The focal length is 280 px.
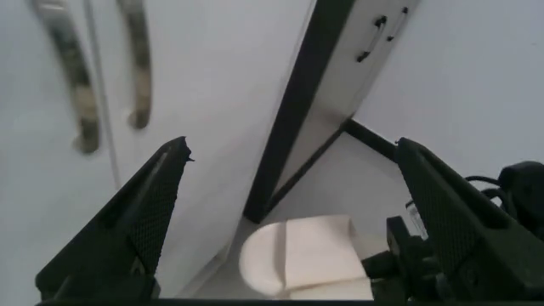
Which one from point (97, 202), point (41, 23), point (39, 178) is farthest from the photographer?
point (97, 202)

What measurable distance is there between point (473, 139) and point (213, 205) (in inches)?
41.12

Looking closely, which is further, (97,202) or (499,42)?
(499,42)

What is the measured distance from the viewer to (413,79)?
1.052 m

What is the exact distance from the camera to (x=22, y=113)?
157 mm

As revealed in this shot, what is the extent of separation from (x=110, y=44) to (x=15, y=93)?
0.206 feet

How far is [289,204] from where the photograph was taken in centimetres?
102.3

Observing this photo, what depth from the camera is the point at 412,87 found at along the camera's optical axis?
106.8 centimetres

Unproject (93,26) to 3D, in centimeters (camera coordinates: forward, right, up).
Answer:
(17.1, -10.9, 8.2)

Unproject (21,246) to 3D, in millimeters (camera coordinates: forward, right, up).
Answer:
(189, -169, -60)

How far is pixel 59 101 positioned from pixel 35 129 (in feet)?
0.070

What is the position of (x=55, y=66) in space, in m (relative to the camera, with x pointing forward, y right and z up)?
(0.162, -0.125, 0.054)

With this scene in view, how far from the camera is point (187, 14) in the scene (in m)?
0.233

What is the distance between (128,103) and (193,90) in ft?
0.245

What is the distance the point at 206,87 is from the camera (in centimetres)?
29.6

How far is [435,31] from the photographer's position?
0.940m

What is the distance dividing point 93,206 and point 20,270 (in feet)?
0.194

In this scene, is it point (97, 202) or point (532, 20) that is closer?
point (97, 202)

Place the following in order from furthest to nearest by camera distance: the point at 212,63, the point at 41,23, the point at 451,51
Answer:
the point at 451,51 → the point at 212,63 → the point at 41,23

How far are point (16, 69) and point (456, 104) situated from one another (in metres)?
1.206

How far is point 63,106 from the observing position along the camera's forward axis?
0.174 m

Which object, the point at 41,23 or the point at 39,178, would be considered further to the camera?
the point at 39,178

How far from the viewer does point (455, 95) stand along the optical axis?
1001 millimetres
